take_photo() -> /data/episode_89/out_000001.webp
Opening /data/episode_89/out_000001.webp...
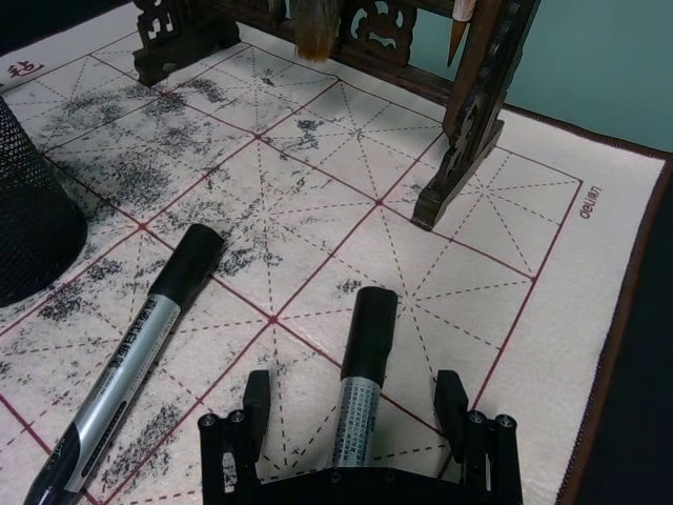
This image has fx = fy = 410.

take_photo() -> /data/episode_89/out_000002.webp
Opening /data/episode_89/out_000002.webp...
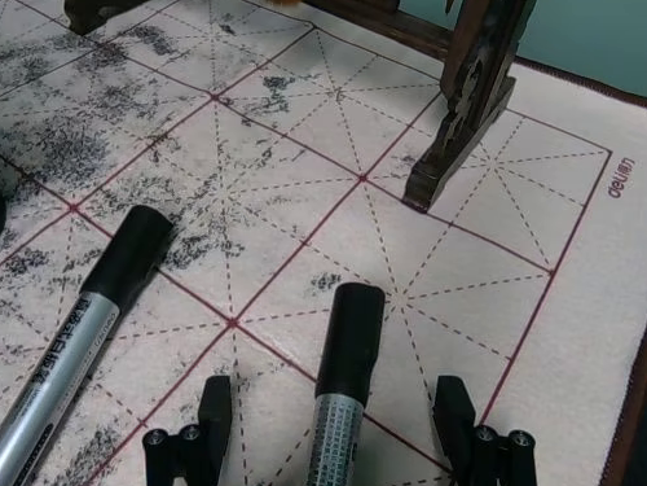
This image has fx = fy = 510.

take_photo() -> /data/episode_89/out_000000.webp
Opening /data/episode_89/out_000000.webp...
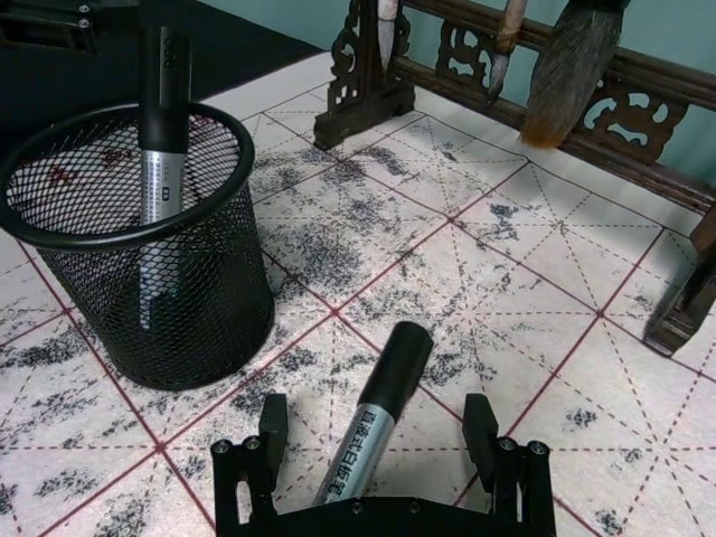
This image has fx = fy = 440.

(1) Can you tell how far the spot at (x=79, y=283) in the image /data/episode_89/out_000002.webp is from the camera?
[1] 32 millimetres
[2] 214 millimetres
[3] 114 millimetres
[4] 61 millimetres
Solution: 2
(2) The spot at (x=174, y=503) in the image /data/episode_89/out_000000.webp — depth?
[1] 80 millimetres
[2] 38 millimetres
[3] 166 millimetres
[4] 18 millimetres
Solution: 3
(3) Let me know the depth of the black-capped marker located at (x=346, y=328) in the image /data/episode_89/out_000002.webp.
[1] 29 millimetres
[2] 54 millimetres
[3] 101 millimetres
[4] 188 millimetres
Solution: 4
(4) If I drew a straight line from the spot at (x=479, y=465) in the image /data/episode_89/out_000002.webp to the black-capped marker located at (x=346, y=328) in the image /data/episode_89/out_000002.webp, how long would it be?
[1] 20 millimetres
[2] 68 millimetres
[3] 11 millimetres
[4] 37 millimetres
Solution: 2
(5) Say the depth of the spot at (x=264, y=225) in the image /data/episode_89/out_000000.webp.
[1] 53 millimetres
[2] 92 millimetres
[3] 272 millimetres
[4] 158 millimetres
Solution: 3
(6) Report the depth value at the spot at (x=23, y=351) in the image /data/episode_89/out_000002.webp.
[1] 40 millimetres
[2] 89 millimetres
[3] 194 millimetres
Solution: 3
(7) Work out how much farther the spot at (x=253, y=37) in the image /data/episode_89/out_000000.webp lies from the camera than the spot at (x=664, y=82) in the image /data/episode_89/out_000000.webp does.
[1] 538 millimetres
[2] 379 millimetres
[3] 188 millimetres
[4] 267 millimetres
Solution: 4
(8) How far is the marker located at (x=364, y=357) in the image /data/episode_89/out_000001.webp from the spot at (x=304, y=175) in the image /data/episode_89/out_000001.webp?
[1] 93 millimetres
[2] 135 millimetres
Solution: 2
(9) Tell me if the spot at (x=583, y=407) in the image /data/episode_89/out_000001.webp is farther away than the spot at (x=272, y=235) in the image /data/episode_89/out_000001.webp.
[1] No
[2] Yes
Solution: 1
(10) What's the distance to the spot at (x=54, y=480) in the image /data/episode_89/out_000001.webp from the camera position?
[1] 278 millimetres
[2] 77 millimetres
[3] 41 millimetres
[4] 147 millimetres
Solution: 4
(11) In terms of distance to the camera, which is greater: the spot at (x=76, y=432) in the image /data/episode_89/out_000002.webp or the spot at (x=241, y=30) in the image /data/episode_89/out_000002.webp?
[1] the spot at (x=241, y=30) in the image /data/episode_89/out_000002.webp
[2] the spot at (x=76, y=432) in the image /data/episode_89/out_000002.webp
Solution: 1
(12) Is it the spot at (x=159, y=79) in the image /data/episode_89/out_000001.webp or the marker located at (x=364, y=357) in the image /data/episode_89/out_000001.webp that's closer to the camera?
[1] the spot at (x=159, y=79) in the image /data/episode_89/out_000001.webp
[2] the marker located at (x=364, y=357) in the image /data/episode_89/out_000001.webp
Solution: 2
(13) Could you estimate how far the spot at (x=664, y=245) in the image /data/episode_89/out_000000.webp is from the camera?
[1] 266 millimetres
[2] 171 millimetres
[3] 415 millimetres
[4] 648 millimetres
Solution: 1
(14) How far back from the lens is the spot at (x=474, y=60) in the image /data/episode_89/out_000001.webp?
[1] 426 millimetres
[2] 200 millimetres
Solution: 2
